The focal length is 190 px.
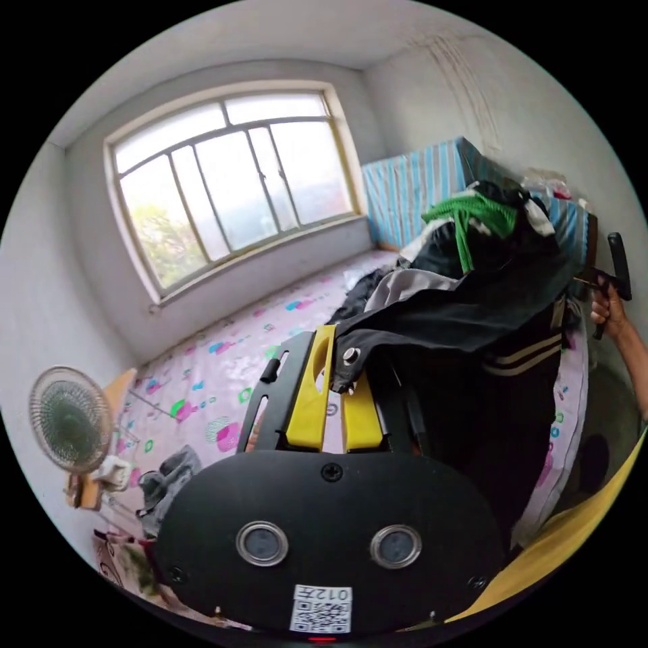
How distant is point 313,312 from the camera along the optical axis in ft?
4.352

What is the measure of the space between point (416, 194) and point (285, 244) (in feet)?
4.315

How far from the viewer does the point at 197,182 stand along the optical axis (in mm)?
1222

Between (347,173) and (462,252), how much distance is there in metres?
2.084

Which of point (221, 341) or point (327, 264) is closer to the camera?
point (221, 341)

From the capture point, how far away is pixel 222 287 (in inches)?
63.23

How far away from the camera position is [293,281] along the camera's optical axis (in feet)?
6.348

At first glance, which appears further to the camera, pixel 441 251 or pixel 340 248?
pixel 340 248

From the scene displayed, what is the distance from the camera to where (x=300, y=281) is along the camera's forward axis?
1.938 m

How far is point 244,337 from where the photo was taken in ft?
4.315

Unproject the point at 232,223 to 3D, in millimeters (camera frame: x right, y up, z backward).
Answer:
(-937, 1050, -1582)

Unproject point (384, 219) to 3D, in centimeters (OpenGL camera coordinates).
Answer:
(62.4, 118.8, -180.5)

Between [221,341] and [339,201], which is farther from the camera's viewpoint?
[339,201]

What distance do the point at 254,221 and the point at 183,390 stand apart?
1663 millimetres

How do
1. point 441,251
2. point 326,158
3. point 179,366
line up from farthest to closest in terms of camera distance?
point 326,158 → point 179,366 → point 441,251

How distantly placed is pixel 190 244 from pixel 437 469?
2.123 metres

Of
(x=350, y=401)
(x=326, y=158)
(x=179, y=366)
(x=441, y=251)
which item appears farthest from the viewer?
(x=326, y=158)

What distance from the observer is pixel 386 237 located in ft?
6.348

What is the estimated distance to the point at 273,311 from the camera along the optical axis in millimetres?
1525

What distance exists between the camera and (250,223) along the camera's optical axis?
1.666 m

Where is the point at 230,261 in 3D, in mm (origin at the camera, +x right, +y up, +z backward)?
(-941, 664, -1652)

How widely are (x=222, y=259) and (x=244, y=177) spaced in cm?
87.6

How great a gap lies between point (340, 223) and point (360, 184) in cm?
59.0
